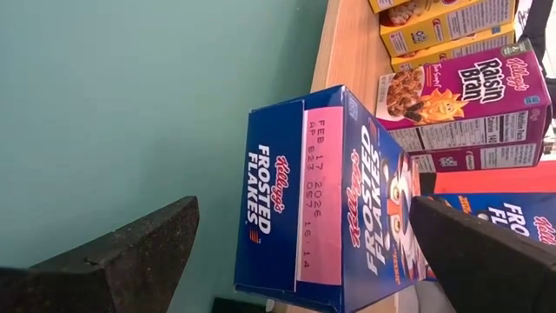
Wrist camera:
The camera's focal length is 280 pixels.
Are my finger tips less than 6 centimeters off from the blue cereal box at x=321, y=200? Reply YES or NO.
YES.
